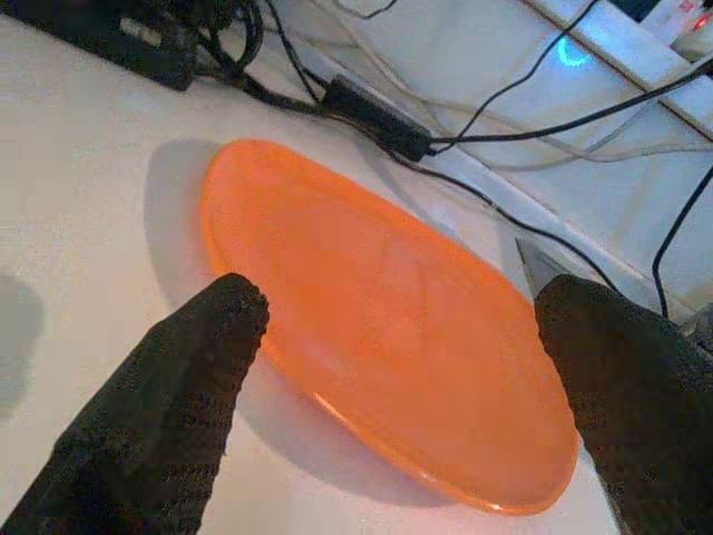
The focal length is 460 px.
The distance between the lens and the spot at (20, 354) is 12 centimetres.
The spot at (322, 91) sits 49 centimetres from the camera.
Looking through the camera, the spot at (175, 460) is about 6 centimetres away.
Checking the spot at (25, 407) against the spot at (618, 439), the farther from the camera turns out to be the spot at (25, 407).
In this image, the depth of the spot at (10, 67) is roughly 22 centimetres.
